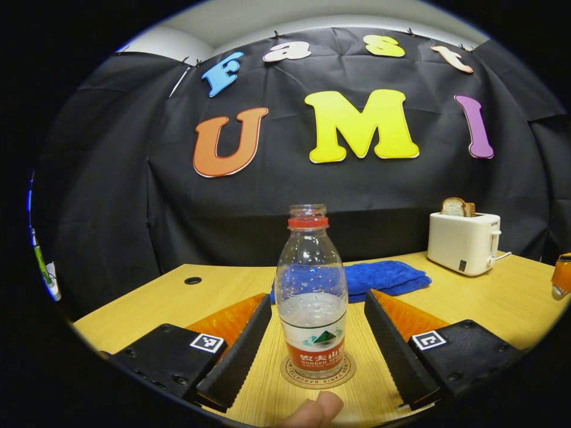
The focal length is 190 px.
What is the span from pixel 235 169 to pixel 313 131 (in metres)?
0.273

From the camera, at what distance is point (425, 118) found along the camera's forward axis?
16.74 inches

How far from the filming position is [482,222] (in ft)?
0.751

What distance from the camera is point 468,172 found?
39.5cm

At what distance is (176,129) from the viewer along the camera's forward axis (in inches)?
25.24

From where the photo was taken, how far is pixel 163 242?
0.667 m

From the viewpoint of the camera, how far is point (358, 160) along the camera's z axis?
0.479 meters

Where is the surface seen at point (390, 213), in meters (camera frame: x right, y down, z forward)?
(0.290, -0.002, 0.470)

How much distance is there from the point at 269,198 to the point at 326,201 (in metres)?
0.161

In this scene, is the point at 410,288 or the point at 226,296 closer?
the point at 410,288

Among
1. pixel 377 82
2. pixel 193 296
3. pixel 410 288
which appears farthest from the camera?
pixel 377 82

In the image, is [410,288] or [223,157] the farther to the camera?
[223,157]

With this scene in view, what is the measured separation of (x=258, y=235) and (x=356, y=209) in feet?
0.970

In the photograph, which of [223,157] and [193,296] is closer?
[193,296]

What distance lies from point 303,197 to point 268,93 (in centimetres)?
46.9

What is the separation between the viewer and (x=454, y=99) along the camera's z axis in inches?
14.62

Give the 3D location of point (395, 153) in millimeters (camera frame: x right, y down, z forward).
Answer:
(309, -203, 455)

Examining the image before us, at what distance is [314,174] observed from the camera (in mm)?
506

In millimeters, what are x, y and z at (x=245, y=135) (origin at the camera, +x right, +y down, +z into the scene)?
(-143, -293, 575)

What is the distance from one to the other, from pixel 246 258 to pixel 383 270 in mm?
411

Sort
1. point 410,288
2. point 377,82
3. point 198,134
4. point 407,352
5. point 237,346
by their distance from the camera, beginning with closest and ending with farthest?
point 407,352 < point 237,346 < point 410,288 < point 377,82 < point 198,134

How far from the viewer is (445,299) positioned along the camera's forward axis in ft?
0.703

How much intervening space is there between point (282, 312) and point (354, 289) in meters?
0.228
